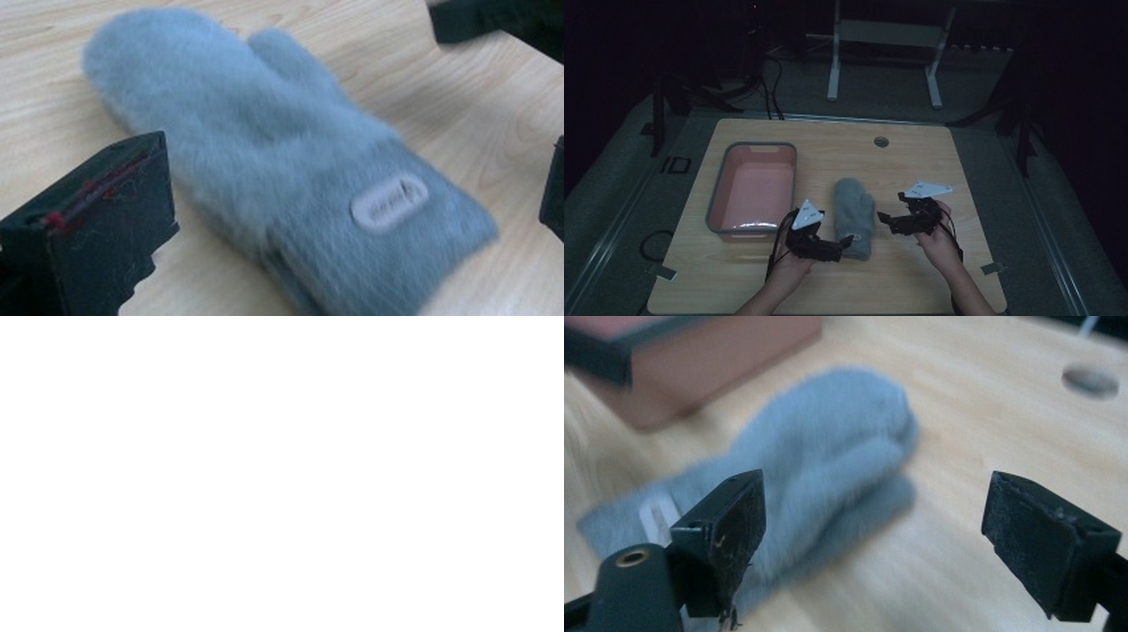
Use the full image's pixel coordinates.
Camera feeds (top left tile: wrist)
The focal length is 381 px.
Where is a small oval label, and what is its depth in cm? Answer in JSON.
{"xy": [390, 203], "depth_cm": 14.7}
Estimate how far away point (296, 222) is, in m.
0.142
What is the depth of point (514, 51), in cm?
40.6
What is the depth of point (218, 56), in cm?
18.4
